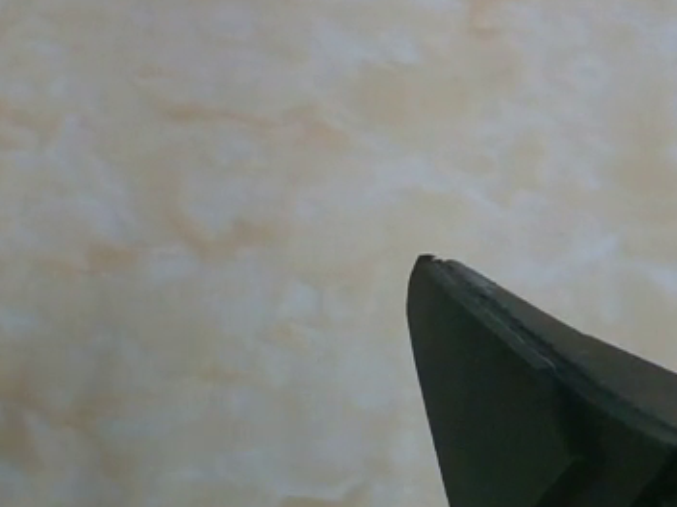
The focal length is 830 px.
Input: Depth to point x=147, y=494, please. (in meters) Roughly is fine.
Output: 0.27 meters
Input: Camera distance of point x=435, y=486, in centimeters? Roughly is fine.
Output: 29 centimeters
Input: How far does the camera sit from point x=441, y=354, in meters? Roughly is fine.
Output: 0.14 meters
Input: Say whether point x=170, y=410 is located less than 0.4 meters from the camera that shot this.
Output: yes
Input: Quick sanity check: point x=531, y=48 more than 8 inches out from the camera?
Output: yes
